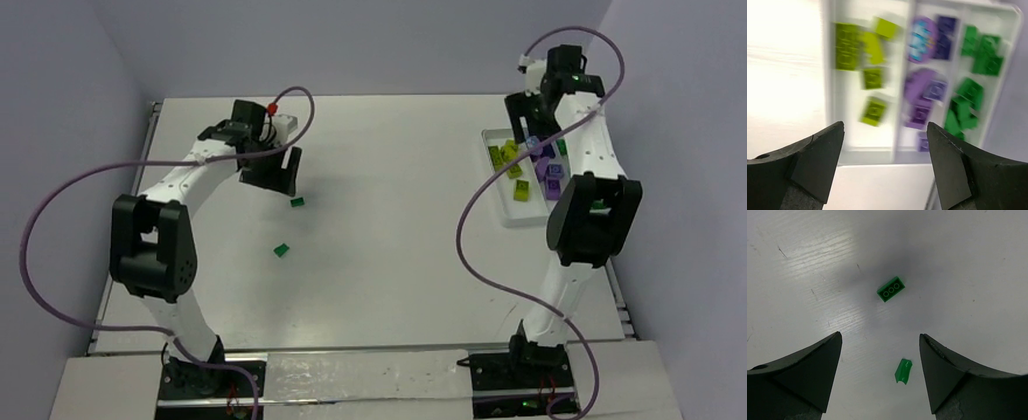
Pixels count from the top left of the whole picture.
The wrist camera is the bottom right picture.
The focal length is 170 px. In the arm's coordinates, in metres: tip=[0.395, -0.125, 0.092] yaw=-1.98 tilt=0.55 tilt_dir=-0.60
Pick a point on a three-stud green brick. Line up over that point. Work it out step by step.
Three-stud green brick: at (891, 289)
Where the gripper would land: (876, 308)
Error right in the image ≈ 0.018 m
Error up in the image ≈ 0.026 m
Image right, in the arm's axes = (cos(yaw), sin(yaw)) = (cos(-1.98), sin(-1.98)) = (-0.398, -0.917)
Image up, in the arm's axes = (-sin(yaw), cos(yaw)) = (0.917, -0.398)
Move = error right * image right + error up * image up = 0.018 * (-0.398, -0.917) + 0.026 * (0.917, -0.398) = (0.017, -0.027) m
New position = tip + move = (0.395, -0.125) + (0.017, -0.027) = (0.412, -0.152) m
Distance to move = sqrt(0.017^2 + (-0.027)^2) = 0.032 m
Lined up already (within 0.02 m)? 0.032 >= 0.02, so no
